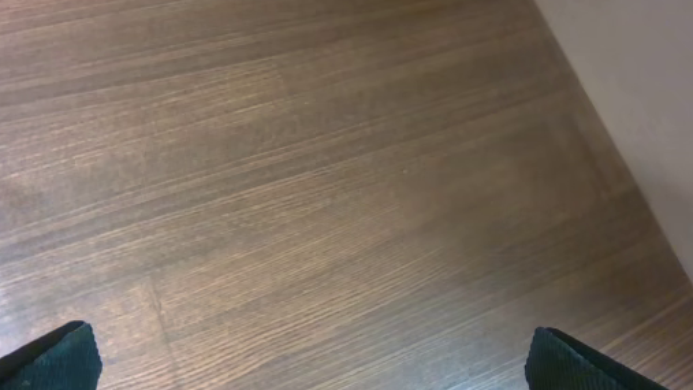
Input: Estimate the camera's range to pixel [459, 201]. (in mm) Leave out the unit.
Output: 436
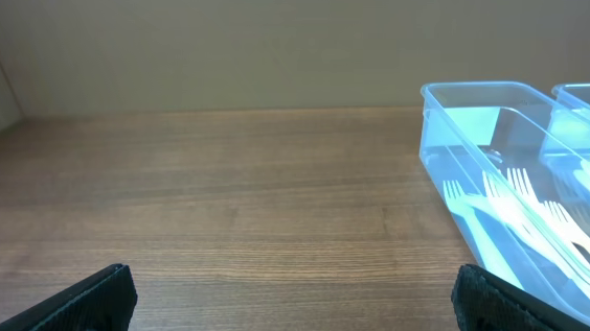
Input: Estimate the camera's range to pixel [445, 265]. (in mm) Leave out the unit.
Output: 312
